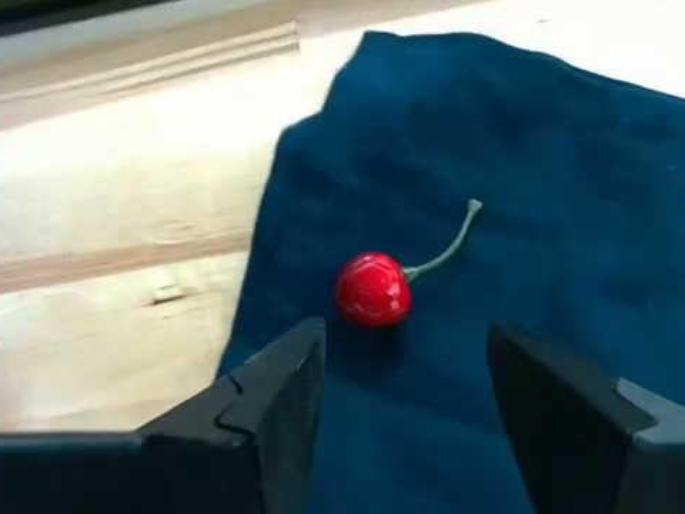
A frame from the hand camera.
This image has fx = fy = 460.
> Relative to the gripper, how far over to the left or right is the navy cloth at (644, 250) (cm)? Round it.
Right by 7 centimeters.
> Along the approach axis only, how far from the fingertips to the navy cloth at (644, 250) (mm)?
33 millimeters.
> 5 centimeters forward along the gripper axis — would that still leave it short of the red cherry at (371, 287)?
No.
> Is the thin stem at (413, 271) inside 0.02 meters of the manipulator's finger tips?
No.
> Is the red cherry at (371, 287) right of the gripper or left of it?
Left.
